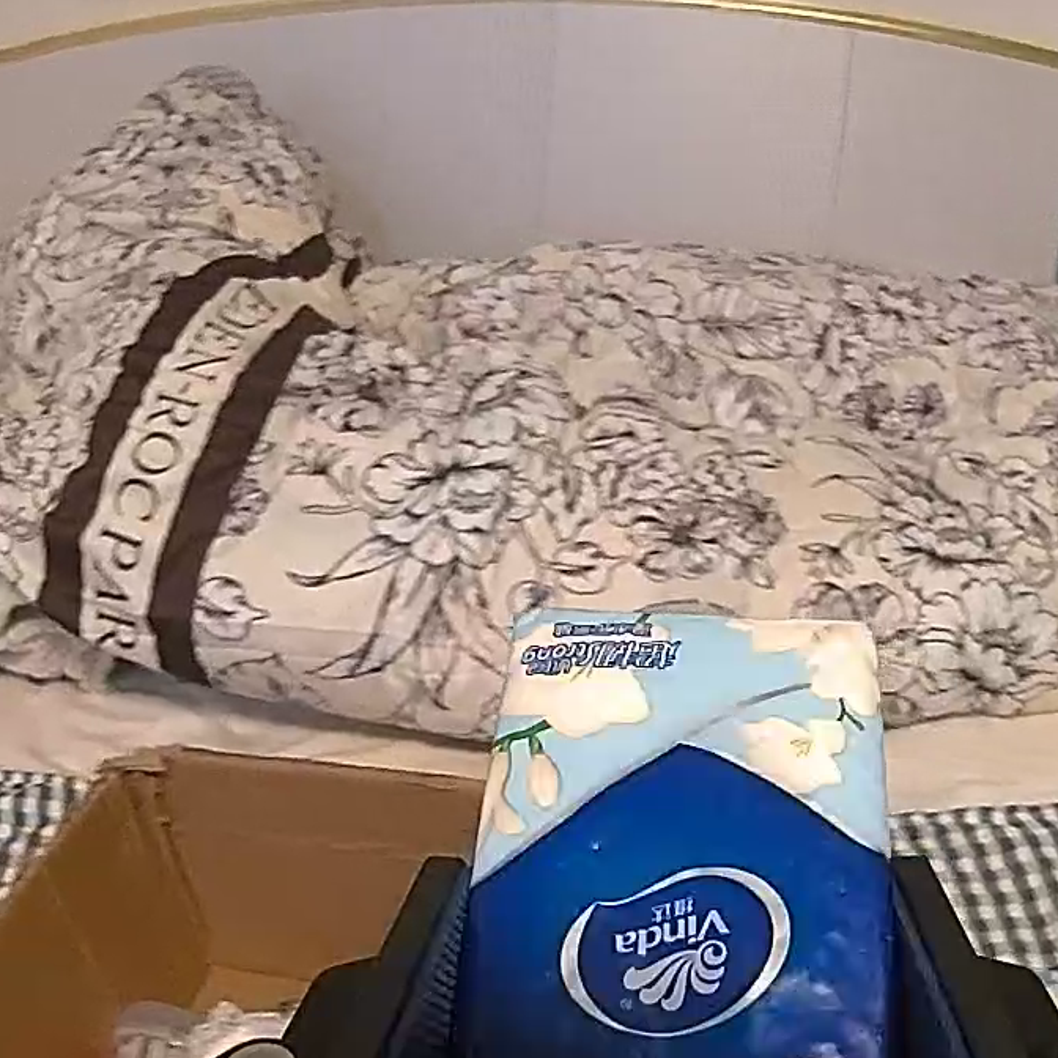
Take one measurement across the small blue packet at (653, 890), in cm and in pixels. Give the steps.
Physical span ≈ 4.9 cm
Edge pixels: (473, 883), (891, 900)
Span in pixels = √((891 − 473)² + (900 − 883)²) = 418 px
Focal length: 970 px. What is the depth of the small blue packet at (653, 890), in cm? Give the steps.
Distance from the camera = focal length × physical span / span in pixels = 970 × 4.9 / 418 = 11.4 cm
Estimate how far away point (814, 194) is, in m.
1.204
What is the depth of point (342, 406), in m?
0.641
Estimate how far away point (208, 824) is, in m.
0.420
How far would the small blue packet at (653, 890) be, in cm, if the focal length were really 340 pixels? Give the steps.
Distance from the camera = focal length × physical span / span in pixels = 340 × 4.9 / 418 = 4.0 cm
